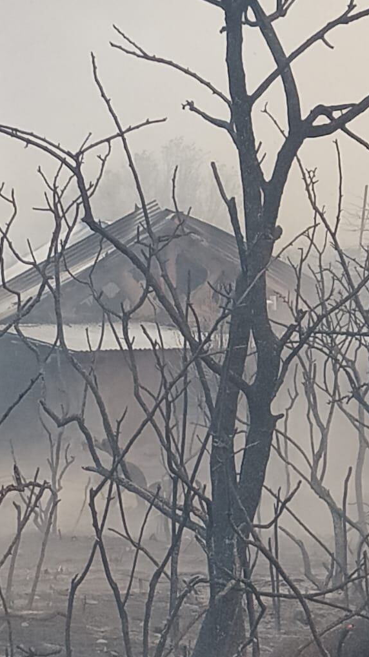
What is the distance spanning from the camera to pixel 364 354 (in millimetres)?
28685

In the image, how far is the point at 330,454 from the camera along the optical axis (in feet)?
76.1

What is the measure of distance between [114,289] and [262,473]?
575 inches

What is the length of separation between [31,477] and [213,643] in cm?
1285

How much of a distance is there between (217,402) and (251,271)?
0.84m

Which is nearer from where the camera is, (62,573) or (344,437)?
(62,573)

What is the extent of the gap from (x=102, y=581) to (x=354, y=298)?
4469 mm

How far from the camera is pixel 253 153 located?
5.25m

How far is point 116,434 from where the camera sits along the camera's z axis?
4.07 metres

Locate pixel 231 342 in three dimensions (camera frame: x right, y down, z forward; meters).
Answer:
(0.26, 0.08, 5.05)

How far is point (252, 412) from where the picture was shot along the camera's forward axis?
5227 mm

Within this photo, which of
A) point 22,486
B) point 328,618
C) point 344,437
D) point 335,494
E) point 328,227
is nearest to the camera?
point 22,486

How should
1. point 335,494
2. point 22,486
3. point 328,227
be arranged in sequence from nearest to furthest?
1. point 22,486
2. point 328,227
3. point 335,494

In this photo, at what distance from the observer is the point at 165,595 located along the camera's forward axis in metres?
7.68

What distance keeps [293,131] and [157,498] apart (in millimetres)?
2195

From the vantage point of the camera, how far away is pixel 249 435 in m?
5.21

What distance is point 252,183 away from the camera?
5.32 meters

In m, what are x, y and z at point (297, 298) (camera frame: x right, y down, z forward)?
(0.68, -0.18, 5.48)

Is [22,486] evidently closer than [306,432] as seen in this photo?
Yes

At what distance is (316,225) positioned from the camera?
194 inches

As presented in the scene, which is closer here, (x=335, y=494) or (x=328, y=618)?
(x=328, y=618)

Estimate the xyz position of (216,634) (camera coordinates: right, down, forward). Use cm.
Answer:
(17, 164, 496)

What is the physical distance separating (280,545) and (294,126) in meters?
8.66
